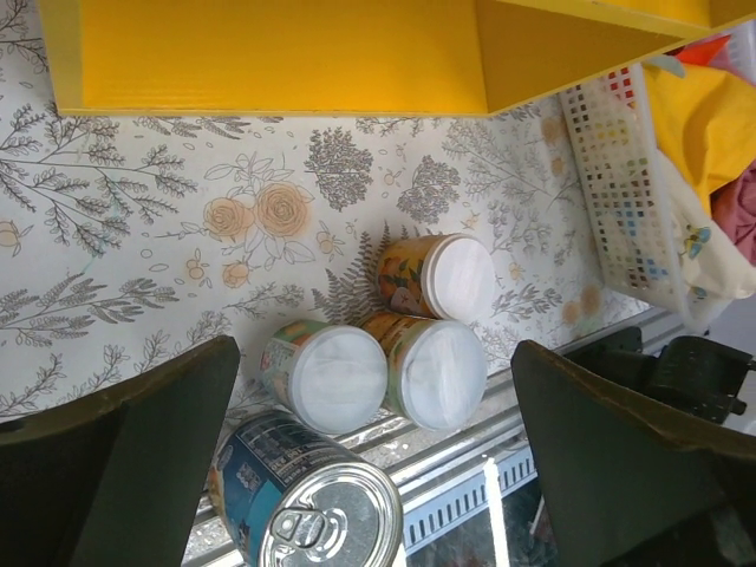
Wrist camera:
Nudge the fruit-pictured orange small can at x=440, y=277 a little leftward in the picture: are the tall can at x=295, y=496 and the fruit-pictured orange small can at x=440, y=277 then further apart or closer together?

Closer together.

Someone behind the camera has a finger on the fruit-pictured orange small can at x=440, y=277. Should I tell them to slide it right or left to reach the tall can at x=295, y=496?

Left.

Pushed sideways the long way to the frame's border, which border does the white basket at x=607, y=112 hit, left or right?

Left.

